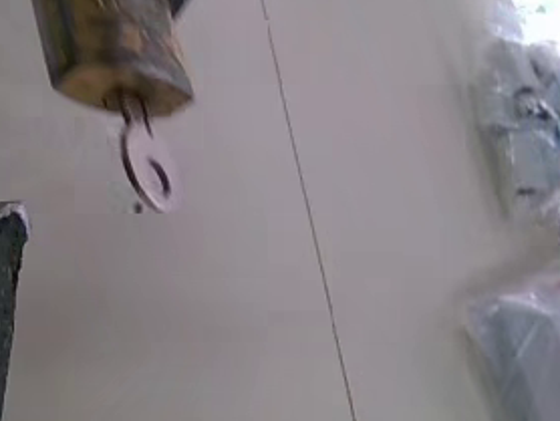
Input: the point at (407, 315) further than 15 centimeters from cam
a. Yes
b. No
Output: a
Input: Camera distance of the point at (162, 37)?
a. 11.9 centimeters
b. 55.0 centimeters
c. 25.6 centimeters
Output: a
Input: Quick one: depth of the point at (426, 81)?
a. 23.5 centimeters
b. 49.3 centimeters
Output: b
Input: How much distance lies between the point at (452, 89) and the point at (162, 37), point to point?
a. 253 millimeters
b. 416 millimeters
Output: b
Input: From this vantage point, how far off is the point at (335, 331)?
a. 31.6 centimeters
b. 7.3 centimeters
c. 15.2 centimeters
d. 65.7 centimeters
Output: a
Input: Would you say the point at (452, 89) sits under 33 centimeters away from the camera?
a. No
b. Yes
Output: a
